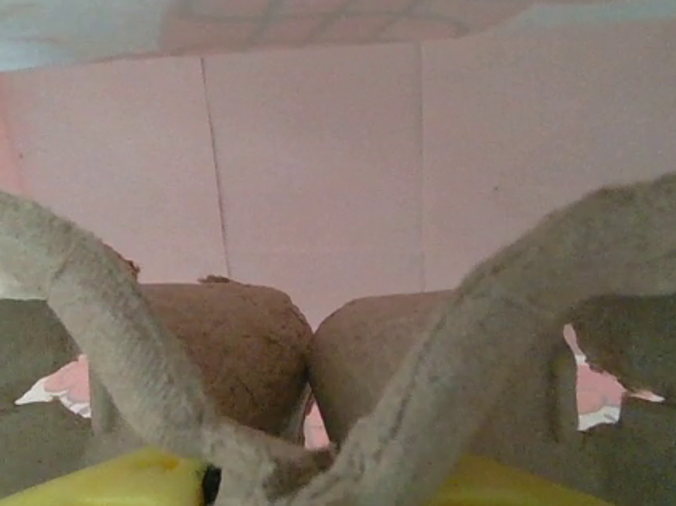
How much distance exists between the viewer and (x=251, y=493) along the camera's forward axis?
0.064m

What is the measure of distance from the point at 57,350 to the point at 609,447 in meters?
0.095

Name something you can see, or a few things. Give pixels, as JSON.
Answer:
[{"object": "paper bag", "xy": [310, 150]}]

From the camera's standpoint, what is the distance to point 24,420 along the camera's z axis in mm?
110

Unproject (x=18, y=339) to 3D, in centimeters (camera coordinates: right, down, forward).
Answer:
(-5.7, 1.5, 10.8)

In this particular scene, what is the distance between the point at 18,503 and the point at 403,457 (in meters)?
0.042

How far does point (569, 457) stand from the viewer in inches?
3.89

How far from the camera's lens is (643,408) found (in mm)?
103

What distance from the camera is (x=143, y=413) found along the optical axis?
68 mm

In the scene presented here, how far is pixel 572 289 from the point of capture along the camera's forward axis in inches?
2.61

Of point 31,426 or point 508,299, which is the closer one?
point 508,299

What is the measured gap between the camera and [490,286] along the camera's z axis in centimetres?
6.6

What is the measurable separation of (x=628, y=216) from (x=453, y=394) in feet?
0.087

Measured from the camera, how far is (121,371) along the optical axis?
0.069 meters

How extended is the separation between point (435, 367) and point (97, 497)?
4.0 cm

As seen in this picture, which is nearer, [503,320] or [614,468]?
[503,320]

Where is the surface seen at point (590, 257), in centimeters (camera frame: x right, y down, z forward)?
(2.6, 0.0, 6.7)
